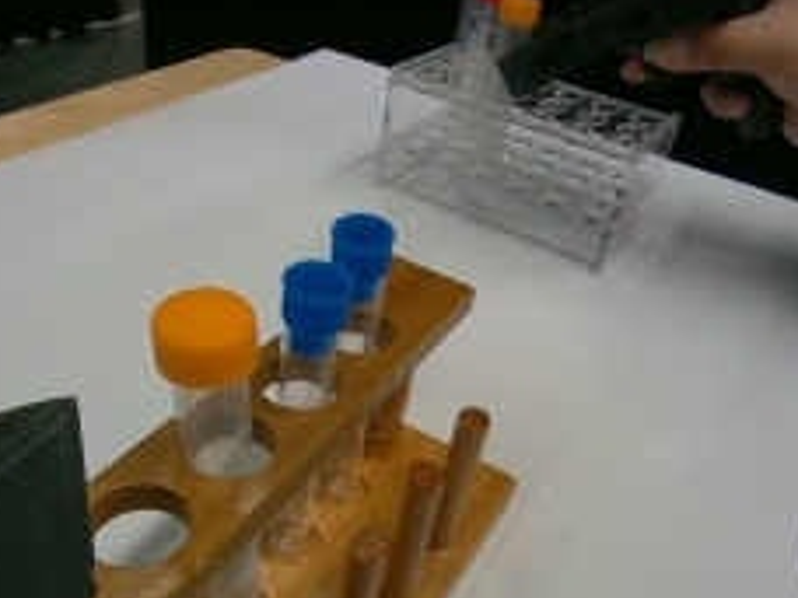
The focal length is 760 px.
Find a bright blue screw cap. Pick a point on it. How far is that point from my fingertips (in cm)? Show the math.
Where the fingertips would meet: at (442, 453), depth ~ 11.4 cm
Bright blue screw cap: at (320, 285), depth ~ 17.8 cm
Forward = object depth - fingertip depth = 17.8 - 11.4 = 6.4 cm
Right of the fingertips ~ -2.3 cm
Down from the fingertips ~ -3.5 cm
Distance = sqrt(forward**2 + right**2 + down**2) = sqrt(6.4**2 + (-2.3)**2 + (-3.5)**2) = 7.6 cm
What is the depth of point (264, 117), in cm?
55.3
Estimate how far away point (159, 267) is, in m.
0.390
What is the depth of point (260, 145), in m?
0.517
